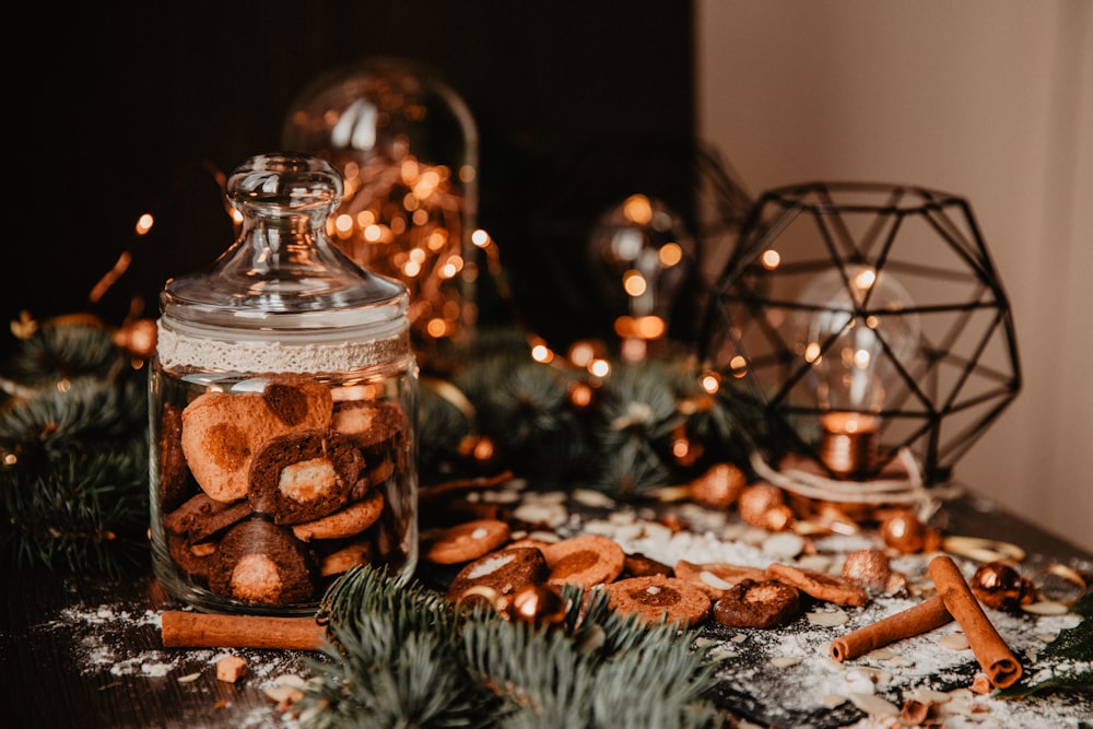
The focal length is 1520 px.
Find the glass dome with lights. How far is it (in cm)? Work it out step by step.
Pixel: (400, 185)
Edges: (356, 65), (459, 342)
Apparent span = √((459 - 356)² + (342 - 65)²) = 296 px
Real span ≈ 20.1 cm
Depth = focal length · real span / apparent span = 1520 · 20.1 / 296 = 103.2 cm
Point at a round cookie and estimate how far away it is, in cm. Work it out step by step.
Pixel: (246, 430)
Edges: (187, 465), (324, 385)
Apparent span = √((324 - 187)² + (465 - 385)²) = 159 px
Real span ≈ 7.0 cm
Depth = focal length · real span / apparent span = 1520 · 7.0 / 159 = 66.9 cm
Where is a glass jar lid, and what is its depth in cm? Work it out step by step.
Pixel: (284, 263)
Edges: (168, 281), (404, 287)
Apparent span = √((404 - 168)² + (287 - 281)²) = 236 px
Real span ≈ 10.6 cm
Depth = focal length · real span / apparent span = 1520 · 10.6 / 236 = 68.3 cm
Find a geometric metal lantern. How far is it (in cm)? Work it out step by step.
Pixel: (861, 333)
Edges: (756, 200), (960, 456)
Apparent span = √((960 - 756)² + (456 - 200)²) = 327 px
Real span ≈ 18.7 cm
Depth = focal length · real span / apparent span = 1520 · 18.7 / 327 = 86.9 cm
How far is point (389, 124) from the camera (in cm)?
101.9
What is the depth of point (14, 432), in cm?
81.1
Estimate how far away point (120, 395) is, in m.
0.875
